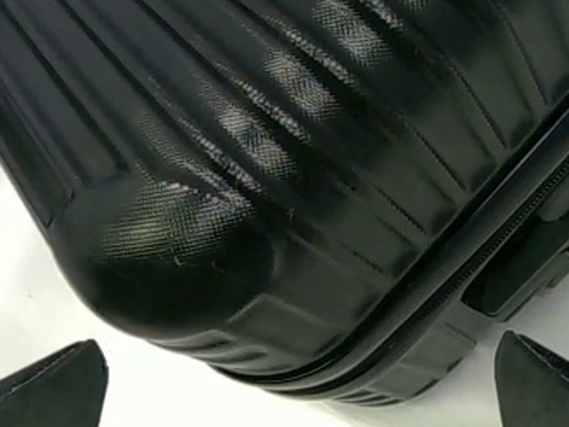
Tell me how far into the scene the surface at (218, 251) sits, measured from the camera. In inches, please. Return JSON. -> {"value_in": 7.3}
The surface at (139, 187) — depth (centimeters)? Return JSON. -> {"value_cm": 19.7}
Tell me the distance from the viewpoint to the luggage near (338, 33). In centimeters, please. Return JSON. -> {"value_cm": 18.4}
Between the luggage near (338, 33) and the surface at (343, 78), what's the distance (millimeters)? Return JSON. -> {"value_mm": 12}
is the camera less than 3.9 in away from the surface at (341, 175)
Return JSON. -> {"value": false}
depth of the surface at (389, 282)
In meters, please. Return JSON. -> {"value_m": 0.221}
